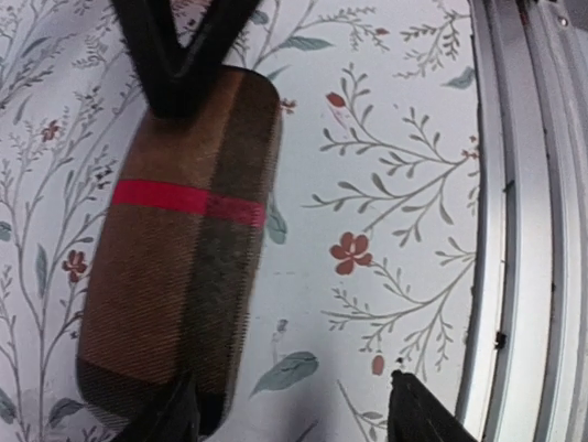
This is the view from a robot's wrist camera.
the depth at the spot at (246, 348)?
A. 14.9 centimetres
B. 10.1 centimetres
A. 14.9 centimetres
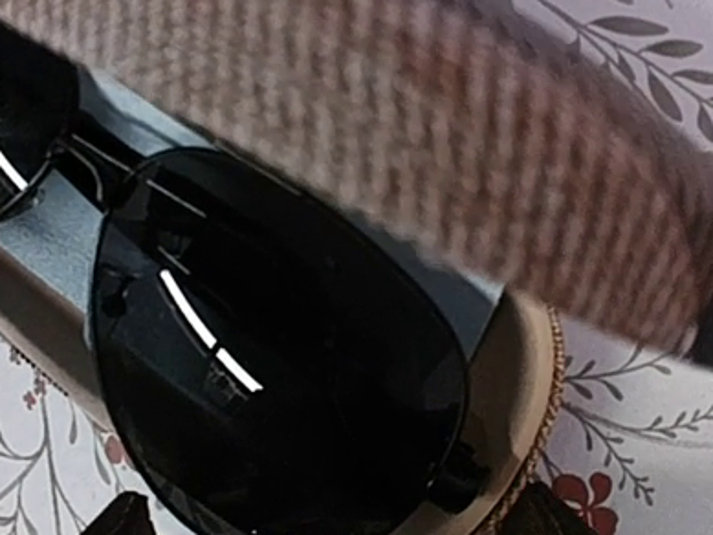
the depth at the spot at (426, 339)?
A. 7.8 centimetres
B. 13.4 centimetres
A. 7.8 centimetres
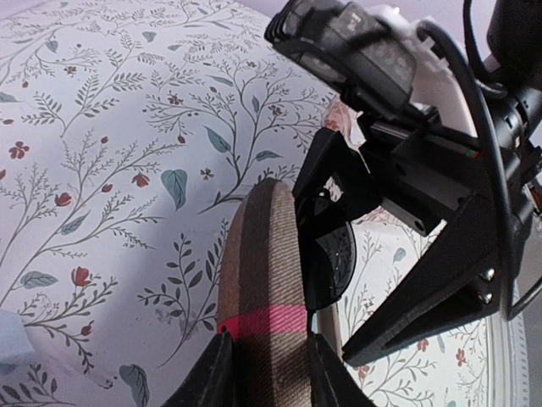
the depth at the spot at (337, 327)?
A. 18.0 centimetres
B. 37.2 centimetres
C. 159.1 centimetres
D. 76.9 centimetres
A. 18.0 centimetres
